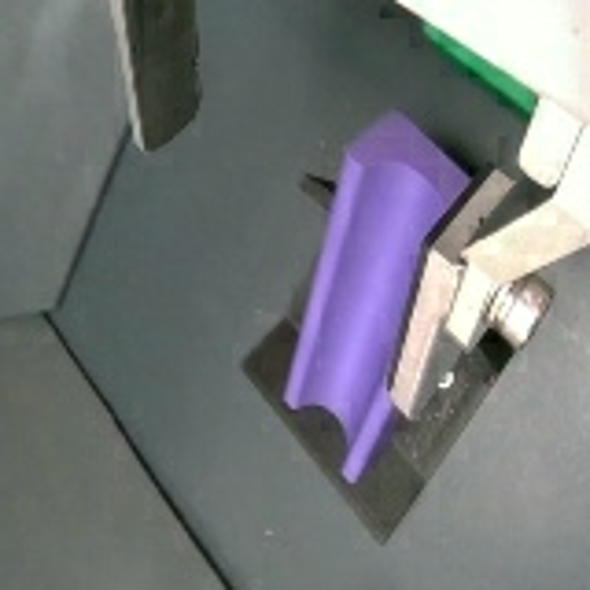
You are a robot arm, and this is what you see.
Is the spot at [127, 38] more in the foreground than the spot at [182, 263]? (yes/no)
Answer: yes
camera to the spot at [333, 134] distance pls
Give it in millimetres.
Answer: approximately 373 mm
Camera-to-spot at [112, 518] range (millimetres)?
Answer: approximately 421 mm
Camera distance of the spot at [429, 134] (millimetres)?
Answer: approximately 347 mm
